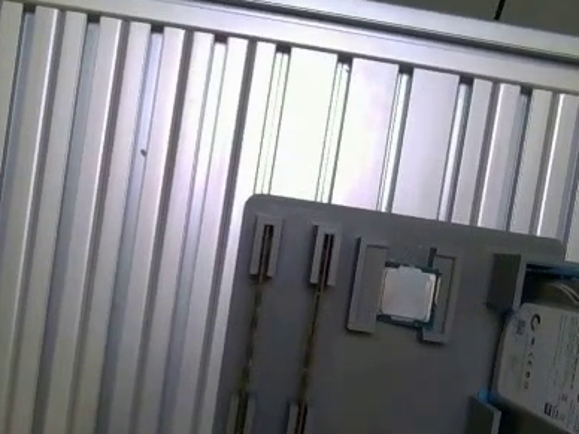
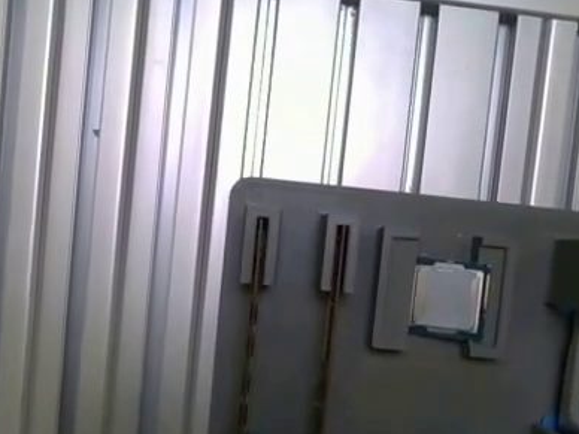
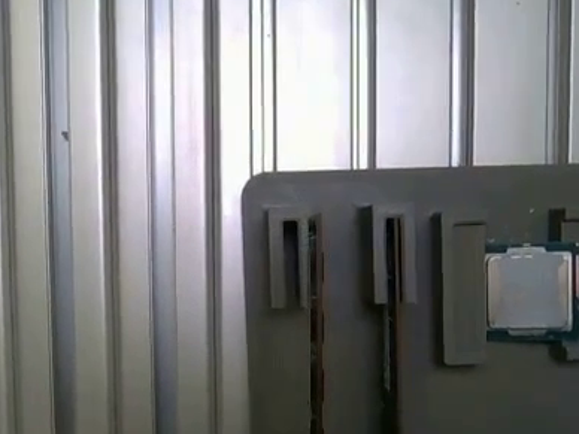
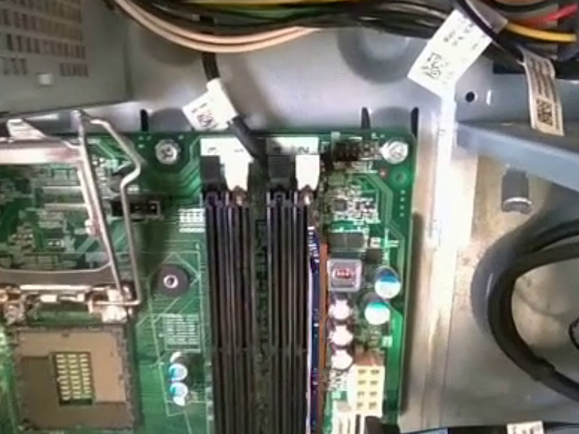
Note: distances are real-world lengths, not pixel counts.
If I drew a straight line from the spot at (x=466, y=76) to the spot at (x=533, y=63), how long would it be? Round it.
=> 3 cm
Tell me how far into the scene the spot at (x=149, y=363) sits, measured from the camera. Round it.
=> 21 cm
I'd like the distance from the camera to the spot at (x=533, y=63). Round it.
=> 16 cm
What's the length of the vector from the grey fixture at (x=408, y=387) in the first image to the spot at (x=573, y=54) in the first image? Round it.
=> 24 cm
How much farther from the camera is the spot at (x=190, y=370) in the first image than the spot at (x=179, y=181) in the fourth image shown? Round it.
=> 17 cm
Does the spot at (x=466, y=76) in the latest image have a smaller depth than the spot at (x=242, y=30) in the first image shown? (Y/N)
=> Y
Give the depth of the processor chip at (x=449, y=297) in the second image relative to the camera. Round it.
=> 28 cm
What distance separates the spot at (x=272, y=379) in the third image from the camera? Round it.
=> 22 cm
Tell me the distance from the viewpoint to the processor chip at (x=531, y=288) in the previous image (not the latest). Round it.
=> 22 cm
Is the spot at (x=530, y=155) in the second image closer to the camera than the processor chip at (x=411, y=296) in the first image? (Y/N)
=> Y
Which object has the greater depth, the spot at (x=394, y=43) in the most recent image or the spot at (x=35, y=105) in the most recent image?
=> The spot at (x=394, y=43) in the most recent image
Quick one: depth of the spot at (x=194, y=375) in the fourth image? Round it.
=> 21 cm
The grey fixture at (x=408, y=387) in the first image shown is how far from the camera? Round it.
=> 37 cm
